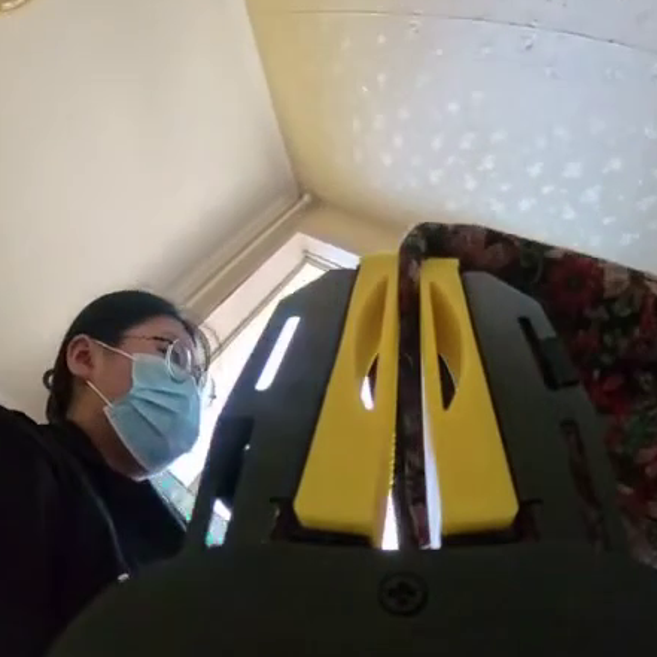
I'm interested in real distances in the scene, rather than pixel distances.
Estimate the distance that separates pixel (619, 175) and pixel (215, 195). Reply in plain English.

Just about 2.10 m.

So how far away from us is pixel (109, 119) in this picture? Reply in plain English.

1.70 m, roughly.

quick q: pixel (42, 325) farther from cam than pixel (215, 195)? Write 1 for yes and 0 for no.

0

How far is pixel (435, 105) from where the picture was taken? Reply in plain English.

Around 1.57 m.

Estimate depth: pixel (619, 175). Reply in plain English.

I'd say 1.23 m.

